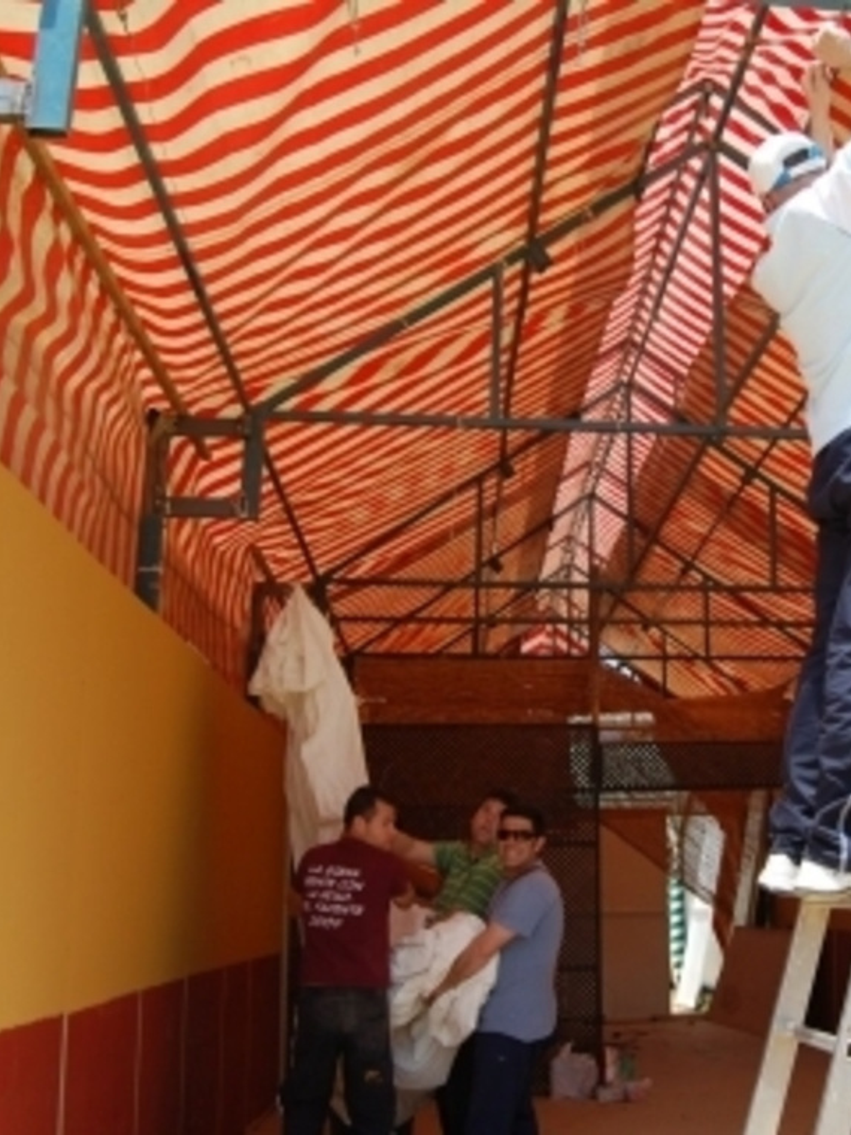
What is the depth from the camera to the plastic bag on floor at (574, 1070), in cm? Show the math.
Edges: (571, 1041), (571, 1099)
True size across the line of sight ≈ 30.6 cm
Size in the image = 1099 - 1041 = 58 px
Focal length ≈ 1510 px
Distance = focal length * true size / size in the image = 1510 * 30.6 / 58 = 796.7 cm
